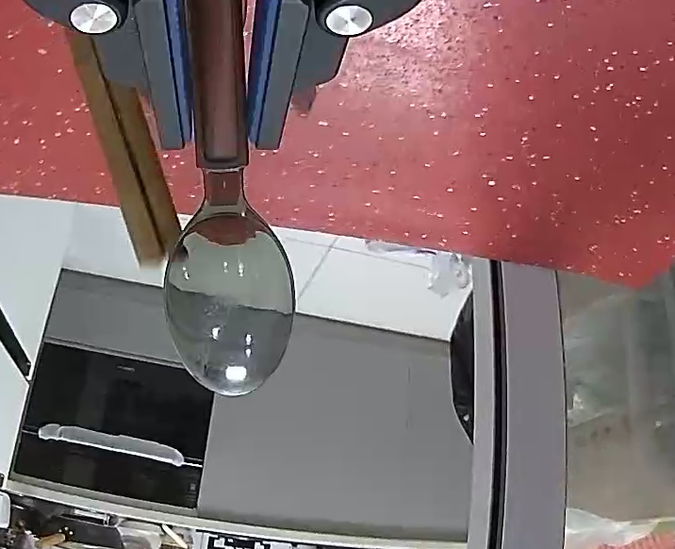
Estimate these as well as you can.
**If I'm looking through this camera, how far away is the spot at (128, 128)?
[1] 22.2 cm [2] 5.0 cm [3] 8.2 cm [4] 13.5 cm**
[4] 13.5 cm

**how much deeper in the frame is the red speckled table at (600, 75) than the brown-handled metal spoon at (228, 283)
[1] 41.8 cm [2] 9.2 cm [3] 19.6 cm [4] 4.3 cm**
[3] 19.6 cm

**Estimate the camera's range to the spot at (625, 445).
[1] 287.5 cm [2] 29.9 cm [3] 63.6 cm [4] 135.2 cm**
[3] 63.6 cm

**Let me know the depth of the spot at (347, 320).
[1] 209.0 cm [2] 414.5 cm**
[1] 209.0 cm

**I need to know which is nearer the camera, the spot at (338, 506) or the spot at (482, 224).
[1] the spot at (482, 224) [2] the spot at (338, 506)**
[1] the spot at (482, 224)

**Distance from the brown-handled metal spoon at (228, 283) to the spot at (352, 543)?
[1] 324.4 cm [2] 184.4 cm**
[2] 184.4 cm

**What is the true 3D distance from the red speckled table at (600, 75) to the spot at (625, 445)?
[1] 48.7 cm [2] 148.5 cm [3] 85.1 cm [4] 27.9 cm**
[1] 48.7 cm

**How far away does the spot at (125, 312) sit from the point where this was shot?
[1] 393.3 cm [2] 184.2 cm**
[2] 184.2 cm

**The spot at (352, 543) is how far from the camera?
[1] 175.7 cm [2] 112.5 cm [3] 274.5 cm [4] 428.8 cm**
[1] 175.7 cm

